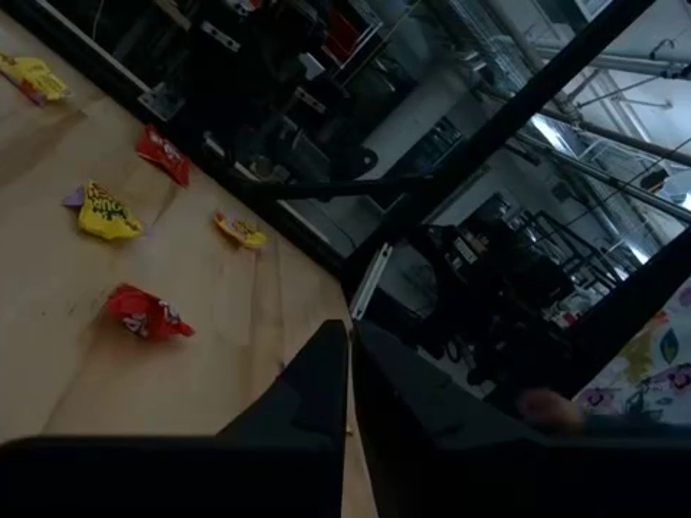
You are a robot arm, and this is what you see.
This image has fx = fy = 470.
Please tell me the depth of pixel 17,179 as seen from the camera. Give it in meters. Digits only.
0.36

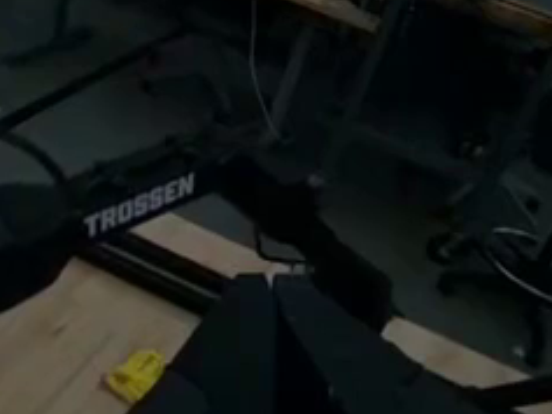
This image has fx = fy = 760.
Please tell me the depth of pixel 371,24 as seen from the camera. Give it in meters. Digits only.
2.88

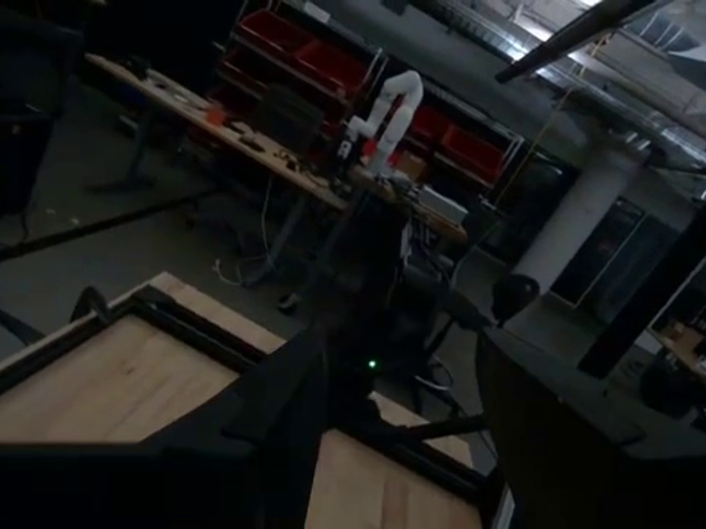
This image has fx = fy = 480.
Please tell me the depth of pixel 436,219 as seen from the camera. Give it in meters. Digits only.
2.88

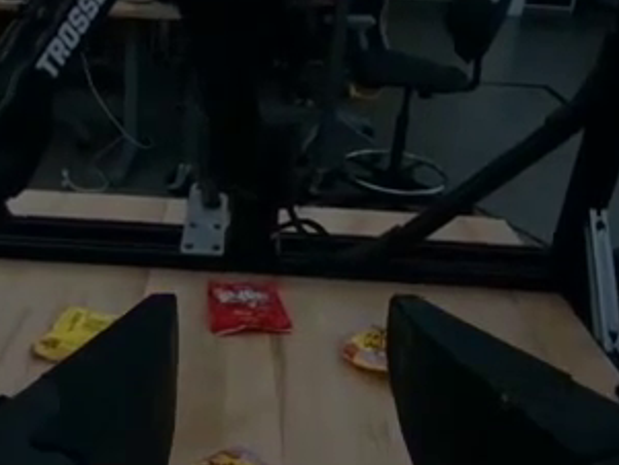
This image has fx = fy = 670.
Please tell me the depth of pixel 508,289 as seen from the camera. Give it in meters. Digits only.
0.81

